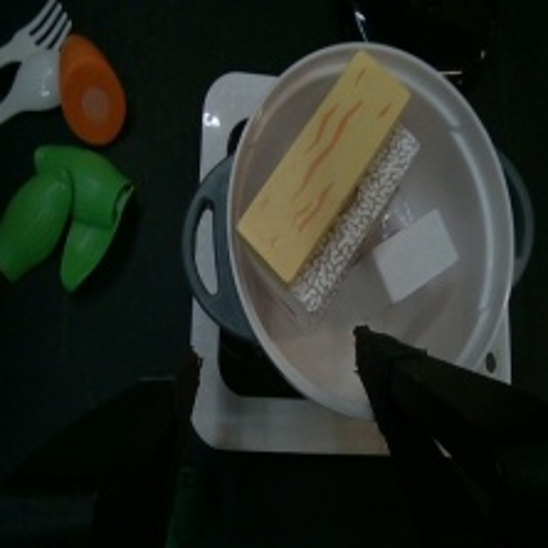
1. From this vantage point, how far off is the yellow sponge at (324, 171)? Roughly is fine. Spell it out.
Seven inches.
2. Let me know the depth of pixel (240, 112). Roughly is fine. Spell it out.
Ten inches.
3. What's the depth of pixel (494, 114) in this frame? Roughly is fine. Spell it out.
Twelve inches.
